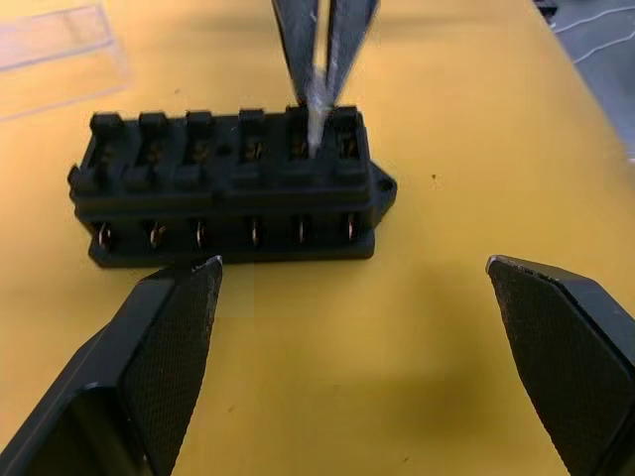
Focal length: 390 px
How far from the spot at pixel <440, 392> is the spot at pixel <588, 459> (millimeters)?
45 mm
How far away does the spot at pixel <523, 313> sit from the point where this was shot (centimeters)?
8.5 cm
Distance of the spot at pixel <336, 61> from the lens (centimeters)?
10.2 cm
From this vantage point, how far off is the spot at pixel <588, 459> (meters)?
0.064 m
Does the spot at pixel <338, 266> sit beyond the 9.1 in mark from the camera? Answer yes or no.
no
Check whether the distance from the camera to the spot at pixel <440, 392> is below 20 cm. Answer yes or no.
yes
